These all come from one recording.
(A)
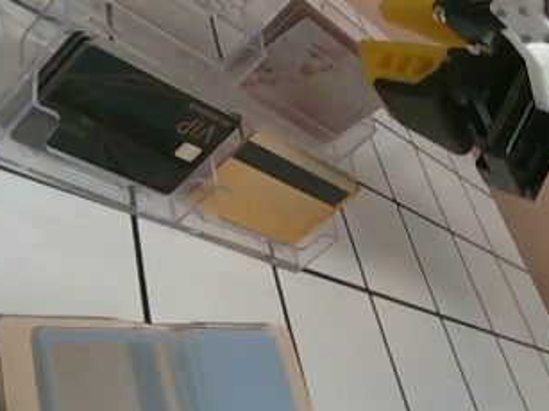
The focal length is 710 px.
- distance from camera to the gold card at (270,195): 36.3 centimeters
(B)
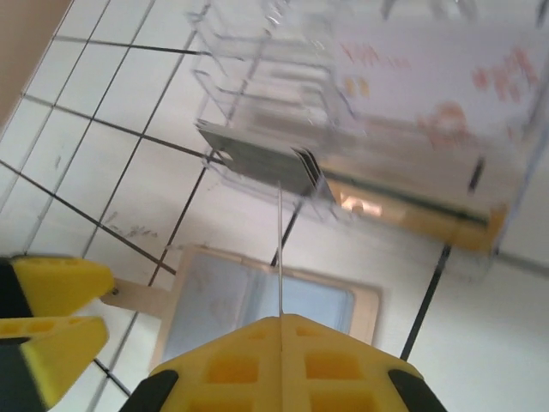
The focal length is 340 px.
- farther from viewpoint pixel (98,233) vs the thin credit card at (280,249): pixel (98,233)
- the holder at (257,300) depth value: 23.0 centimeters
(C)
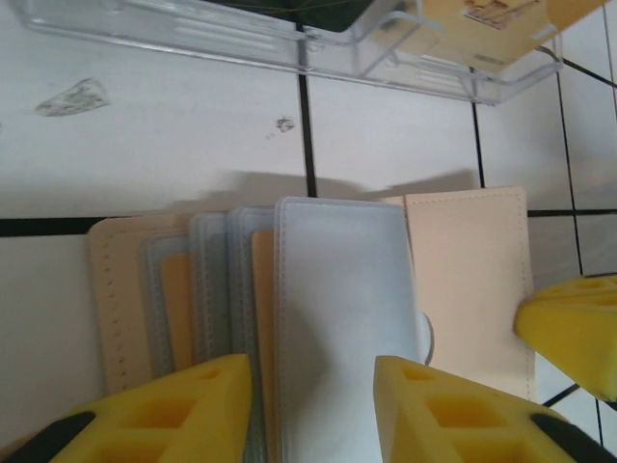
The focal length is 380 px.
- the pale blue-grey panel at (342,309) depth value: 10.6 centimeters
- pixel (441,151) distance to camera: 16.3 centimeters
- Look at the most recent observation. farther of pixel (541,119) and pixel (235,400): pixel (541,119)
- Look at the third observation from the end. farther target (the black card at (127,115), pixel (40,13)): pixel (40,13)
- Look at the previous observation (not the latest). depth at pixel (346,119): 24.5 centimeters
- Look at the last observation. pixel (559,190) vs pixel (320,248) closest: pixel (320,248)
